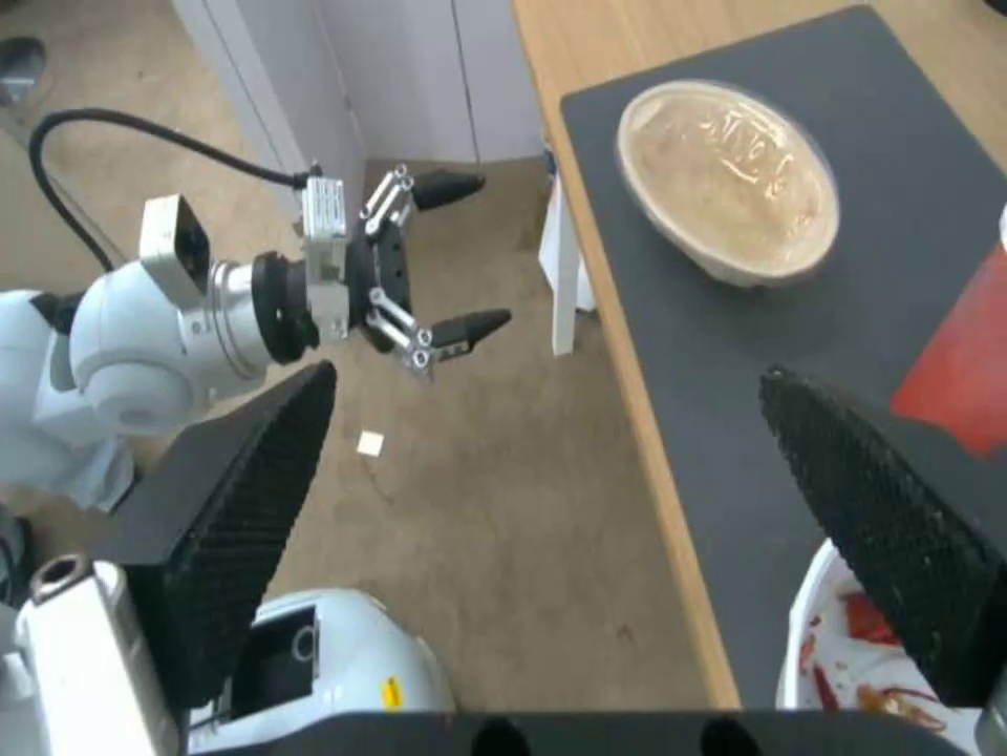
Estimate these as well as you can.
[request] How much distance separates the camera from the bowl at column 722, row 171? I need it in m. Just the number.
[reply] 0.503
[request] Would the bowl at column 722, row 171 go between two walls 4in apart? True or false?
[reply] false
